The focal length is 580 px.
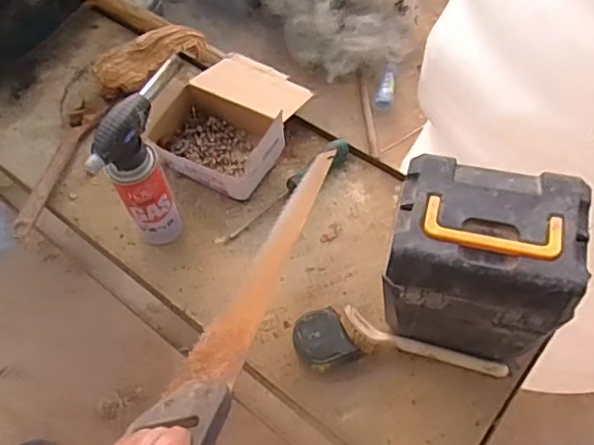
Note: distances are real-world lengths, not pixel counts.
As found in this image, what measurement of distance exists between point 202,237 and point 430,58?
1.323ft

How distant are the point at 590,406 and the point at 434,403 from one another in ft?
2.867

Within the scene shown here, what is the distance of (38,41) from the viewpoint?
104.7cm

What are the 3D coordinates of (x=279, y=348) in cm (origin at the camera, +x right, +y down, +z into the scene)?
(-2.2, 16.0, 73.9)

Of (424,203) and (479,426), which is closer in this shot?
(424,203)

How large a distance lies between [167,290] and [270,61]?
1640 millimetres

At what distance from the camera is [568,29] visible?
669mm

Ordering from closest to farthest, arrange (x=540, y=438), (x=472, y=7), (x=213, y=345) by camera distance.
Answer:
(x=213, y=345)
(x=472, y=7)
(x=540, y=438)

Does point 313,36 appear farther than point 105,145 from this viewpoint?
Yes

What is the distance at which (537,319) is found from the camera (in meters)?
0.567

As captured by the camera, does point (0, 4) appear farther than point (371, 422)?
Yes

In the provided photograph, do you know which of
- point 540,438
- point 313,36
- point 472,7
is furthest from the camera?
point 313,36

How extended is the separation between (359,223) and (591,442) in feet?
3.020

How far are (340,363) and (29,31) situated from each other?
2.636 ft

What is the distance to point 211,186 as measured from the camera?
2.841ft

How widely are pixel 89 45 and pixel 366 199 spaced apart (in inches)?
23.99

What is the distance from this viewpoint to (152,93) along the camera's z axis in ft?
2.216

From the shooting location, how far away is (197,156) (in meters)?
0.885

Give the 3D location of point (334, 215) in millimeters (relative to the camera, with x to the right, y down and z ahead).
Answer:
(54, -10, 834)

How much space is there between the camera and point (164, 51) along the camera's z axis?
0.968m

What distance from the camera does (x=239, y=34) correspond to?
228.7 centimetres

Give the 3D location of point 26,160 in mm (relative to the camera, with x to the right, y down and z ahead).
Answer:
(-444, -102, 926)

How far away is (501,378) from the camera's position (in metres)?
0.696
